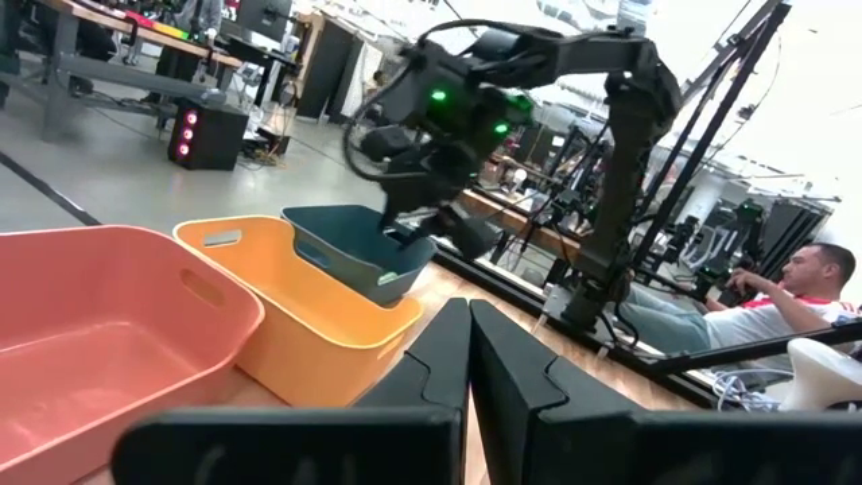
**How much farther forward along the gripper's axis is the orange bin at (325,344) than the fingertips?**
162 mm

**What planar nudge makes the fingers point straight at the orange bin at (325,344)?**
Left by 86 mm, down by 110 mm

